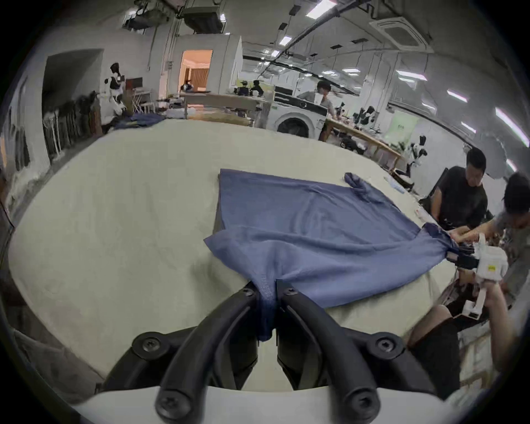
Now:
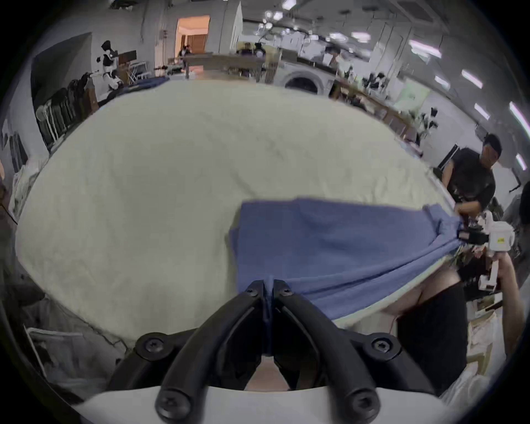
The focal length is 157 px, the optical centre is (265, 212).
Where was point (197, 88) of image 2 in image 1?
[193, 129]
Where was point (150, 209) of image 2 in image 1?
[133, 273]
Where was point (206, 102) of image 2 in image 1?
[196, 150]
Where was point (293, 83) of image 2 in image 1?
[286, 125]
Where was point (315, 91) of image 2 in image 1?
[306, 132]
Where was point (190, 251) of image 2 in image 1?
[168, 321]
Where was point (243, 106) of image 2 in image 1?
[231, 157]
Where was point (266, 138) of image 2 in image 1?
hidden
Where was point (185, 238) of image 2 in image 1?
[164, 307]
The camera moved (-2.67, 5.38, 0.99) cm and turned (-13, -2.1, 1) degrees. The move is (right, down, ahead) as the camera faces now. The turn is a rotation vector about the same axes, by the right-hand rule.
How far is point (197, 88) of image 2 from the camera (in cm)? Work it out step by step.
Same point in image 1: (193, 129)
Lens distortion: too large to triangulate
Depth ≈ 50.6 cm
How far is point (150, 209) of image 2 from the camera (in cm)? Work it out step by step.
Same point in image 1: (133, 273)
Lens distortion: too large to triangulate
Depth ≈ 16.8 cm
